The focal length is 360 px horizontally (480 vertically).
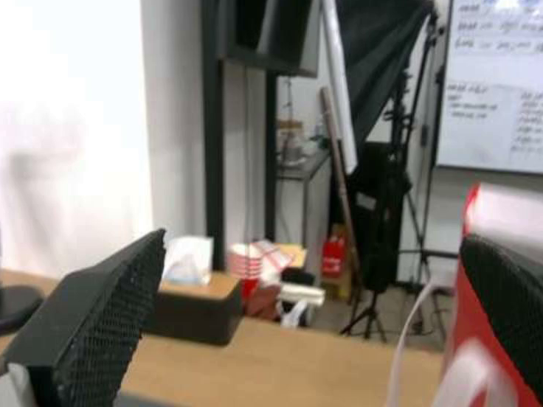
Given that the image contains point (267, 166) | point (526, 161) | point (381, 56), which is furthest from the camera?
point (526, 161)

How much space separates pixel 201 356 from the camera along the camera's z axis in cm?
65.1

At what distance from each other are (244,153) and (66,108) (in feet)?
1.533

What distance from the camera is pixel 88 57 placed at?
29.73 inches

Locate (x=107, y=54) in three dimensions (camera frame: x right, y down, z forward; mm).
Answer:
(-329, -224, 740)

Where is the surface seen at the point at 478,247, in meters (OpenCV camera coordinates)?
(0.063, 0.010, 0.107)

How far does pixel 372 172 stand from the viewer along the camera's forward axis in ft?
8.082

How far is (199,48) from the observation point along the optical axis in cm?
91.1

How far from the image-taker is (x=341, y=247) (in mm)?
2586

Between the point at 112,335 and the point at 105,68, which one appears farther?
the point at 105,68

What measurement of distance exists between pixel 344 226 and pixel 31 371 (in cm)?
269.1

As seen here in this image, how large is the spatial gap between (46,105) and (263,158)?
2.251 feet

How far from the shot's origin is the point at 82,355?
7.5 cm

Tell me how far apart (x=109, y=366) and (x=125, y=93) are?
2.396ft

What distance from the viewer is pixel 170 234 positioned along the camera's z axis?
2.832 ft

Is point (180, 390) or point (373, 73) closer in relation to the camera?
point (180, 390)

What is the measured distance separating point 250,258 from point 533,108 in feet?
6.223

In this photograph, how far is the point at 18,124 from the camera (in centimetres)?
84.3

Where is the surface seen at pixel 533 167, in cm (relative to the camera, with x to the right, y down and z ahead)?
(156.4, -16.3, 209.5)

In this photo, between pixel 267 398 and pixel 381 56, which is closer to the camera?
pixel 267 398

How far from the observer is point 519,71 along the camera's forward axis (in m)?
2.050

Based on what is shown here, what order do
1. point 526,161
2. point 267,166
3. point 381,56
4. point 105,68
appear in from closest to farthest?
point 105,68
point 381,56
point 267,166
point 526,161

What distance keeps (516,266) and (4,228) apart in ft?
3.627
